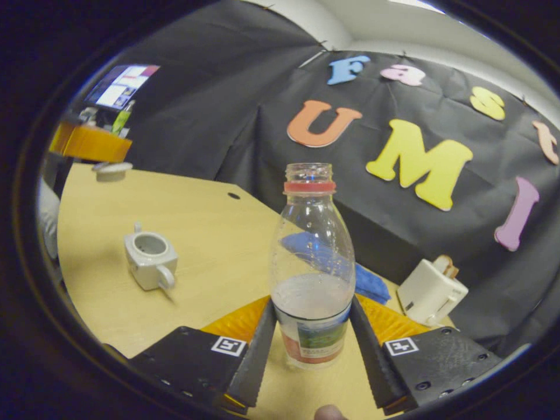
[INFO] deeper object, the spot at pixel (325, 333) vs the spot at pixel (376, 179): spot at pixel (376, 179)
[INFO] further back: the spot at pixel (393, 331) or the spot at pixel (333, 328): spot at pixel (333, 328)
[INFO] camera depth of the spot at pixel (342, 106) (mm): 804
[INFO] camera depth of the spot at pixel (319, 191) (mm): 106
